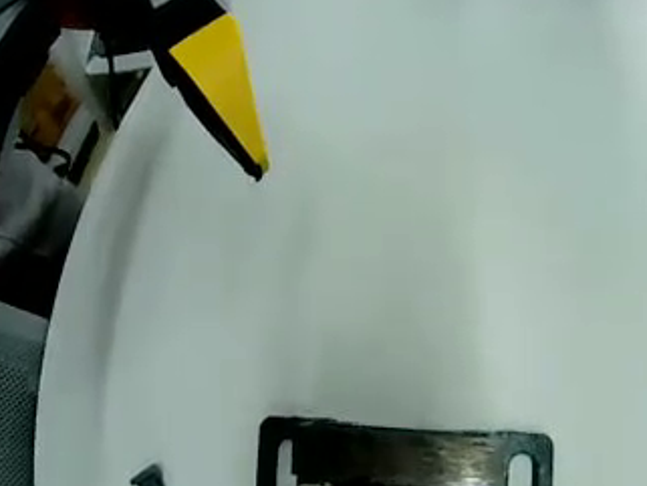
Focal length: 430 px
estimated depth of the spot at [152, 138] (cm) ... 30
line length the spot at [460, 49] to the spot at [180, 414] (cm) ... 29
measured depth of the spot at [603, 45] (cm) ... 26
true distance the spot at [152, 138] to the spot at [605, 315] (cm) ... 32
spatial distance the spot at [603, 45] to the spot at [402, 15] (cm) ... 16
depth of the spot at [460, 49] (cm) ... 28
depth of the spot at [402, 15] (cm) ... 31
the spot at [605, 315] depth value (cm) ... 18
